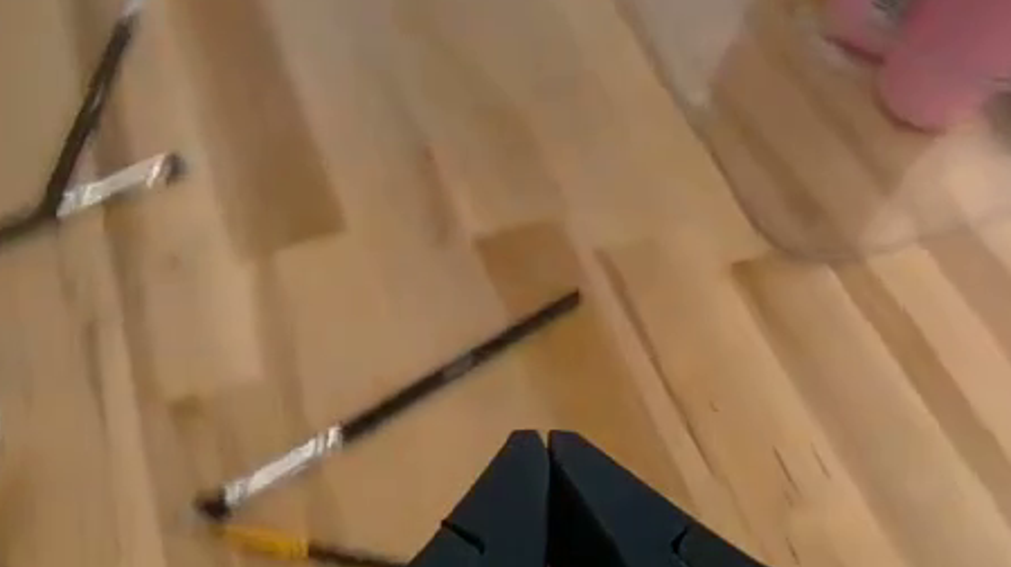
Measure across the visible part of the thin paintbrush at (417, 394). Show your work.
Actual size ≈ 14.7 cm
Edges: (203, 513), (575, 307)
Size in the image = sqrt((575 - 203)^2 + (513 - 307)^2) = 425 px
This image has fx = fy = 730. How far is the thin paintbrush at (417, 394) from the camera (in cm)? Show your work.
Depth = focal length * actual size / size in the image = 730 * 14.7 / 425 = 25.2 cm
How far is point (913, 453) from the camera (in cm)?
25.8
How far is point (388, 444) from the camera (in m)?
0.246
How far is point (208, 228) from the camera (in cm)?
28.1
